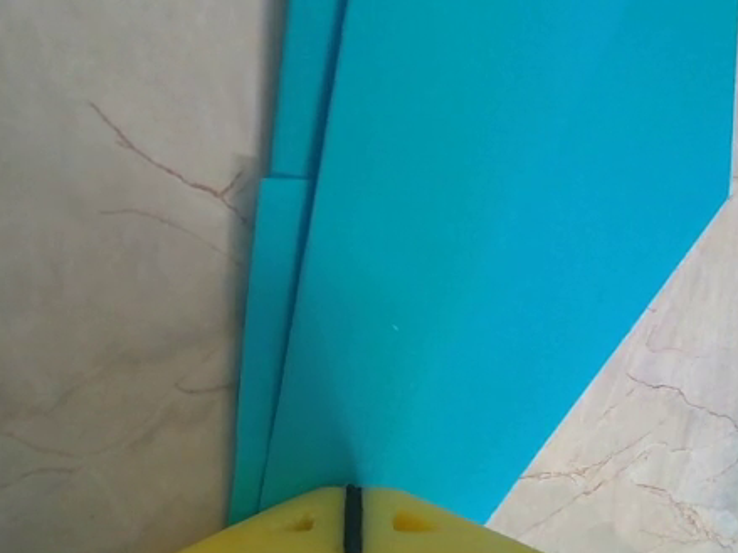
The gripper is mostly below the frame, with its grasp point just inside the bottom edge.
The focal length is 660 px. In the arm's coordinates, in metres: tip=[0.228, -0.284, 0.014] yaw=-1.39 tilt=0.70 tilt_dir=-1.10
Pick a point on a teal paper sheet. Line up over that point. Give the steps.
Teal paper sheet: pixel (527, 162)
Spot straight below the gripper: (341, 519)
Error right in the picture ≈ 0.021 m
Error up in the picture ≈ 0.050 m
Picture right, in the arm's axes = (cos(yaw), sin(yaw)) = (cos(-1.39), sin(-1.39)) = (0.180, -0.984)
Picture up, in the arm's axes = (-sin(yaw), cos(yaw)) = (0.984, 0.180)
Move = error right × picture right + error up × picture up = 0.021 × (0.180, -0.984) + 0.050 × (0.984, 0.180) = (0.053, -0.012) m
Target = tip + move = (0.228, -0.284) + (0.053, -0.012) = (0.281, -0.296) m
Distance to move = √(0.053² + (-0.012)²) = 0.054 m
Lined up to begin with (within 0.02 m)? 0.054 ≥ 0.02, so no
